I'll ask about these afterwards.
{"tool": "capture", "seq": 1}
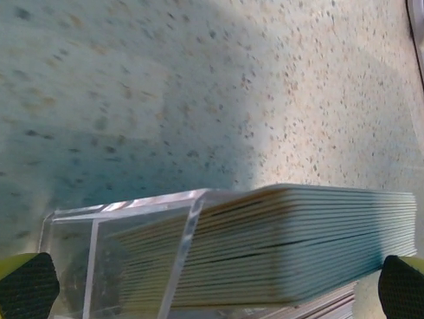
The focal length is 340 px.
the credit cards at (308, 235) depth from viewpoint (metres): 0.072
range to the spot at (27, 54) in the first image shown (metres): 0.095
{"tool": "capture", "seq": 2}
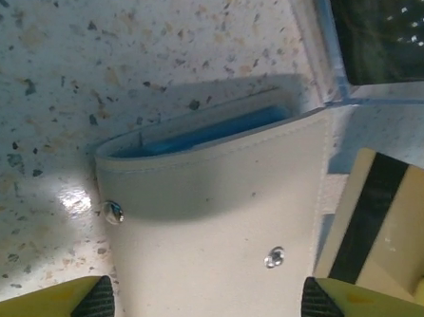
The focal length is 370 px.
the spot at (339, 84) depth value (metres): 0.137
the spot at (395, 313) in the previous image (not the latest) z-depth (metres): 0.087
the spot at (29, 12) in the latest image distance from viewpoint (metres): 0.078
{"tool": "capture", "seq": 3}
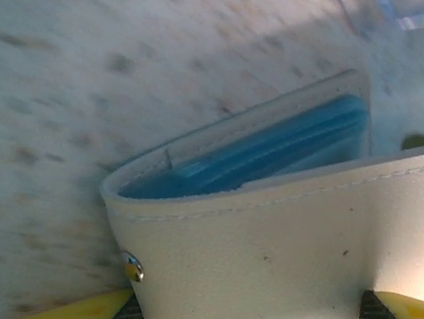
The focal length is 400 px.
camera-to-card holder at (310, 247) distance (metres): 0.078
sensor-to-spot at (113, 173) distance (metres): 0.080
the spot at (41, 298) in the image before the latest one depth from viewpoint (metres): 0.075
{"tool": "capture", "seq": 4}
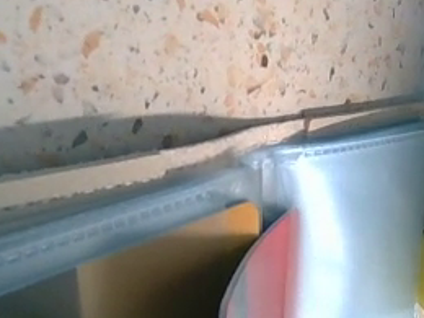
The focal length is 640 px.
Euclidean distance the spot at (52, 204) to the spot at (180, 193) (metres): 0.021
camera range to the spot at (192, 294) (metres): 0.100
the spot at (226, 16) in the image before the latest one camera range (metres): 0.080
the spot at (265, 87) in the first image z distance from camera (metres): 0.174
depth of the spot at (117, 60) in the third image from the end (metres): 0.093
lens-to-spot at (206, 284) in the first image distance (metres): 0.079
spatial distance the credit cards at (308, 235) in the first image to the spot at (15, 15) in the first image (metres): 0.095
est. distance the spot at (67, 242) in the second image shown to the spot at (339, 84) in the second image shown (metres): 0.107
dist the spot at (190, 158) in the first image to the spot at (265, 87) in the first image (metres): 0.059
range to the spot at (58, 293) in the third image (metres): 0.084
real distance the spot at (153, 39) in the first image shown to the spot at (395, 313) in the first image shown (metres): 0.114
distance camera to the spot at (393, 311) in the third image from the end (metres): 0.071
